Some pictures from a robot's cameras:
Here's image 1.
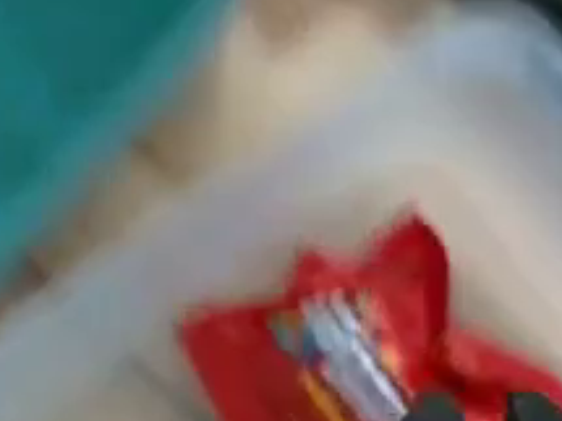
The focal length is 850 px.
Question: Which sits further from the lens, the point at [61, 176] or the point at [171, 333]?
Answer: point at [171, 333]

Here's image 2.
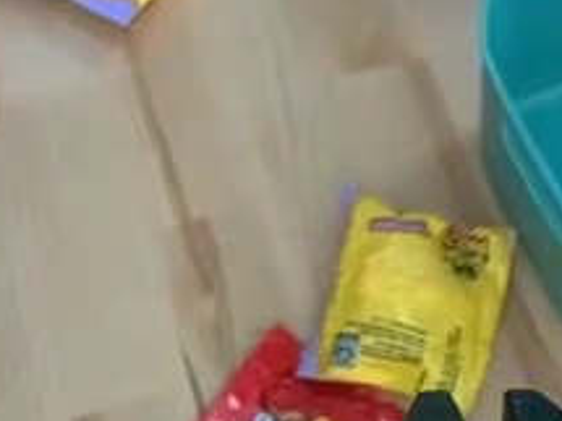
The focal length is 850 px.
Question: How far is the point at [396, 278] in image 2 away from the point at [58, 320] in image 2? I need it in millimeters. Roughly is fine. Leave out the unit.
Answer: 127

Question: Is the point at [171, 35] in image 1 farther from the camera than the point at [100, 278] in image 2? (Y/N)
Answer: N

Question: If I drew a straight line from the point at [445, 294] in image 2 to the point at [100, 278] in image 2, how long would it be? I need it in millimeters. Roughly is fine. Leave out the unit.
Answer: 131

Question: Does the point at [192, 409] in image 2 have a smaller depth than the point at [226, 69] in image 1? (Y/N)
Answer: N

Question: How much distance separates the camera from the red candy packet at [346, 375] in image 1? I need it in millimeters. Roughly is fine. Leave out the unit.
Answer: 184

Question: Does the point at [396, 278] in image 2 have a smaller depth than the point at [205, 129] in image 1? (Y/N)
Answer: N

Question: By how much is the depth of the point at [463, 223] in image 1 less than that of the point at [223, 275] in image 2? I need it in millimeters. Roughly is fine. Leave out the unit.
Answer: 114

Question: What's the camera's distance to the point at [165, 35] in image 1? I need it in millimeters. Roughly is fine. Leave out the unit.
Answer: 227

